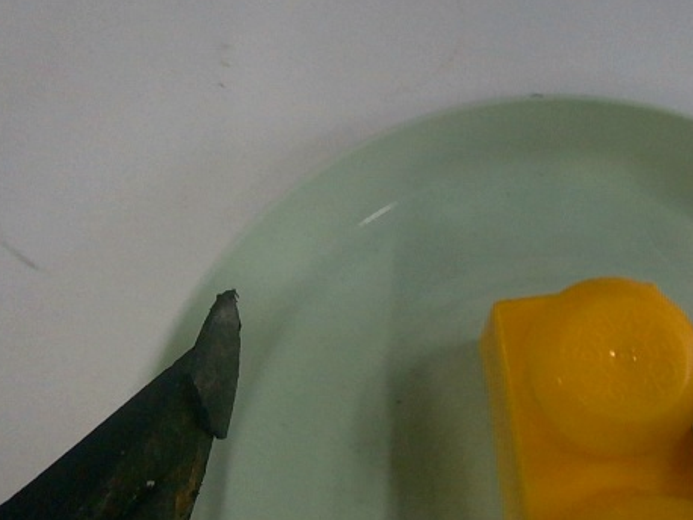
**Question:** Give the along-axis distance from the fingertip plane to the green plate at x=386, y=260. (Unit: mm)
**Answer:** 50

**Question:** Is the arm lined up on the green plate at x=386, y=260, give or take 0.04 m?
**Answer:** yes

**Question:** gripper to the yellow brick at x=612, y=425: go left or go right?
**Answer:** right

